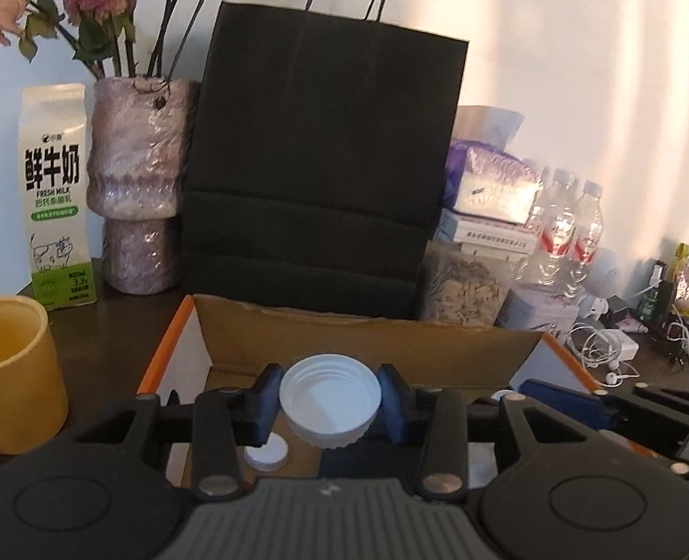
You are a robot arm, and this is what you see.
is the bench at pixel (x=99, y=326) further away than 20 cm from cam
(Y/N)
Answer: Y
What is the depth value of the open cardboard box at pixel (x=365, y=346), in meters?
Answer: The depth is 0.317 m.
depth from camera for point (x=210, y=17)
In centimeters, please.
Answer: 36.6 cm from the camera.
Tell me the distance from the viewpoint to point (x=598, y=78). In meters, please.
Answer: Maybe 0.445 m.
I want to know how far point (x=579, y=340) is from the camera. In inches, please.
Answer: I'd say 18.8 in.
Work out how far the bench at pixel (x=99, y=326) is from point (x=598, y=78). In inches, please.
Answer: roughly 29.8 in
